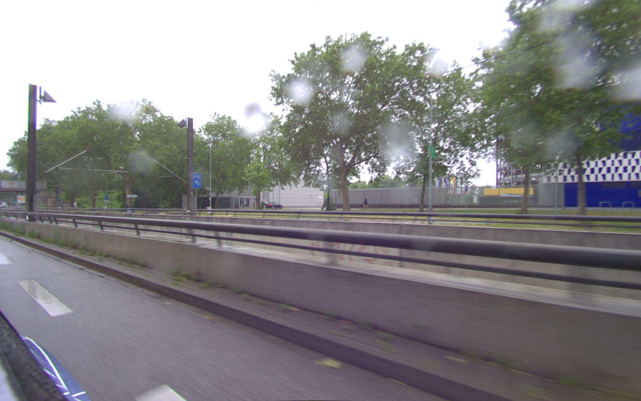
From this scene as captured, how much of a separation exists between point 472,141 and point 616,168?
1542cm

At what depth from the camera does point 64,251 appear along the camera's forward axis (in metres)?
9.56

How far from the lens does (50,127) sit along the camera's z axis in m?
70.2

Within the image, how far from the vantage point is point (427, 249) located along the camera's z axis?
11146mm

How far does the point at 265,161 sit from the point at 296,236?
3938cm

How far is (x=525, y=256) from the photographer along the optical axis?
9338 millimetres

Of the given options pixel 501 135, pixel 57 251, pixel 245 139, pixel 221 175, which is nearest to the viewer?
pixel 57 251

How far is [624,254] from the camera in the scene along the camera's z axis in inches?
317

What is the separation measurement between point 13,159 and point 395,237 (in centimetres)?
8824

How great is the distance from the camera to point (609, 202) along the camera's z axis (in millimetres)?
37730

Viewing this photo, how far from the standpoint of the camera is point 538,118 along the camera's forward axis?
1900 cm

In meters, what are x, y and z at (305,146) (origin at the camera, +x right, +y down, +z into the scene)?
(-1.23, -6.26, 40.77)

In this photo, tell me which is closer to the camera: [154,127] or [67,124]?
[154,127]

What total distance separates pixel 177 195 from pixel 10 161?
4402 centimetres

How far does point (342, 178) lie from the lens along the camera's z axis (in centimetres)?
4895

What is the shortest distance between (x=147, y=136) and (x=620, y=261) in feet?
213

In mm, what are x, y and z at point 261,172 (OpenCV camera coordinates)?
(-7989, -3861, 49227)

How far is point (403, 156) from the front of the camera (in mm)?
42591

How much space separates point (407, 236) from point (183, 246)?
1537cm

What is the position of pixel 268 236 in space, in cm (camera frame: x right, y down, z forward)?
(-229, 173, 1619)

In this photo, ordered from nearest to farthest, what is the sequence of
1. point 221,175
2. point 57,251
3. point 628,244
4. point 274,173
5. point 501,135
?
1. point 628,244
2. point 57,251
3. point 501,135
4. point 274,173
5. point 221,175

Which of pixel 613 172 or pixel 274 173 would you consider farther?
pixel 274 173

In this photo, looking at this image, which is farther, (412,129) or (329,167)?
(329,167)
